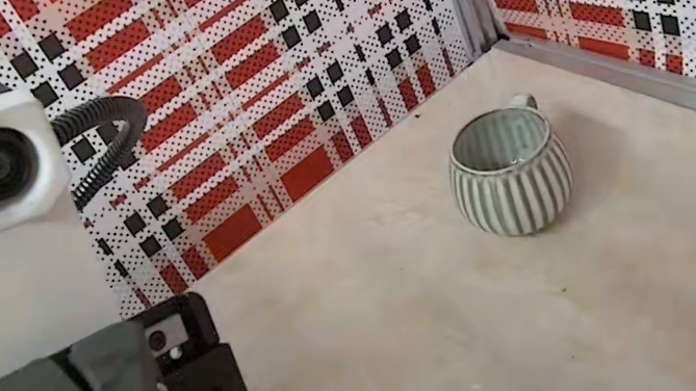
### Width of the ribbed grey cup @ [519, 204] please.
95 millimetres.

